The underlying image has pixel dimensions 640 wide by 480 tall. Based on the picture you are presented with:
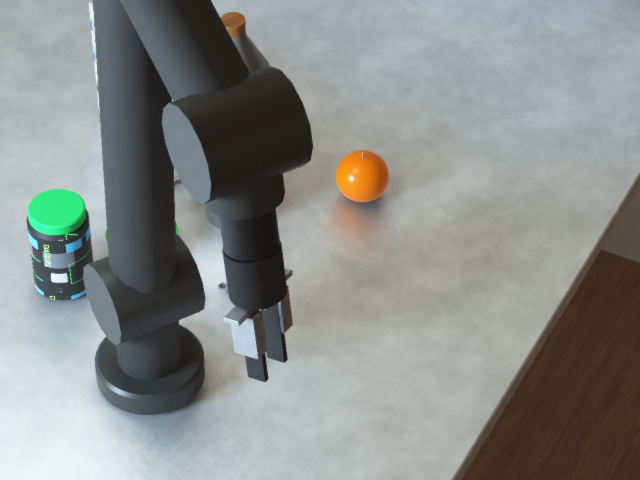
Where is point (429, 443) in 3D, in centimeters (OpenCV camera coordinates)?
(12.7, 23.6, 242.8)

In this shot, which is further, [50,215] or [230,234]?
[50,215]

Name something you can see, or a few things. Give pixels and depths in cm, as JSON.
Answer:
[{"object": "jar", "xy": [59, 243], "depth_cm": 251.2}]

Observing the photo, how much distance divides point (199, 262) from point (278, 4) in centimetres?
53.3

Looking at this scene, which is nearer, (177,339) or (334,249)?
(177,339)

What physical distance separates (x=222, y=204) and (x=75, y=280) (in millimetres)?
646

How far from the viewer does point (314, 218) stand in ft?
8.844

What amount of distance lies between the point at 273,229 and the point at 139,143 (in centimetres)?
24.4

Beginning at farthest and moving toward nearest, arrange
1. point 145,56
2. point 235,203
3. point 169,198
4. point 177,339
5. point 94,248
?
point 94,248 → point 177,339 → point 169,198 → point 145,56 → point 235,203

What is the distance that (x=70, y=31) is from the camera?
2966 mm

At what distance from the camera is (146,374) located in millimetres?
2442

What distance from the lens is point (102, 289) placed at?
7.709 feet

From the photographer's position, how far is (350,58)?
2.926 meters

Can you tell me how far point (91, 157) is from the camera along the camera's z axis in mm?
2777

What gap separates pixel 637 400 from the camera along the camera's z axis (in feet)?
10.859

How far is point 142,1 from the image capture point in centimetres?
196.0

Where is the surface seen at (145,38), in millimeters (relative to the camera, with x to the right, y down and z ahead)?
(-164, -190, 1967)

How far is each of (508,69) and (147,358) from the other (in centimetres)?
77.0
